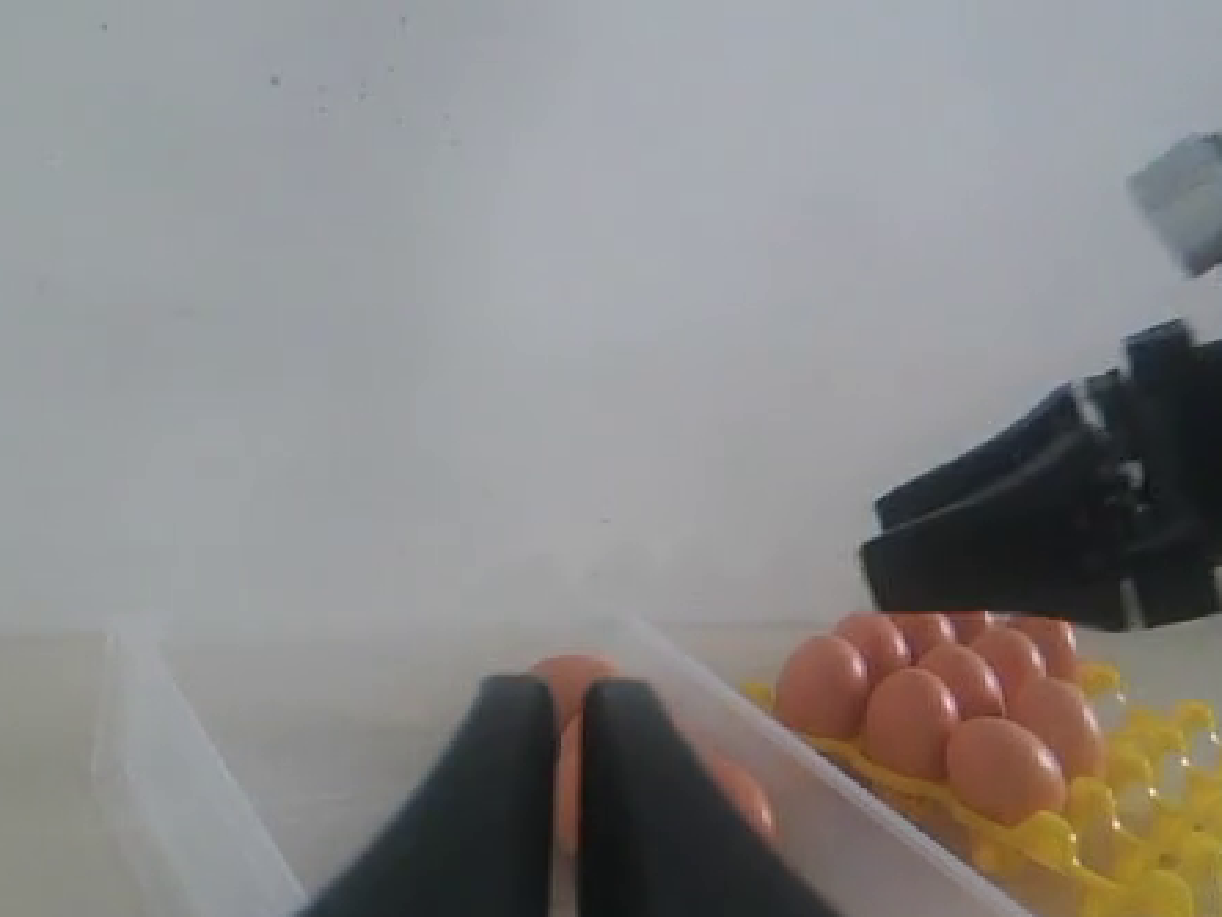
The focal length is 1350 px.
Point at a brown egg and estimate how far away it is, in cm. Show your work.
Position in the image: (1005, 772)
Opposite edges: (954, 787), (1049, 749)
Apparent span = sqrt((1049 - 954)^2 + (787 - 749)^2) = 102 px
Actual span: about 4.4 cm
Distance = focal length * actual span / apparent span = 1350 * 4.4 / 102 = 58.2 cm
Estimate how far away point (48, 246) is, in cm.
58.8
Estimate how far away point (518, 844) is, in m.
0.085
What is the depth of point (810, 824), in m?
0.550
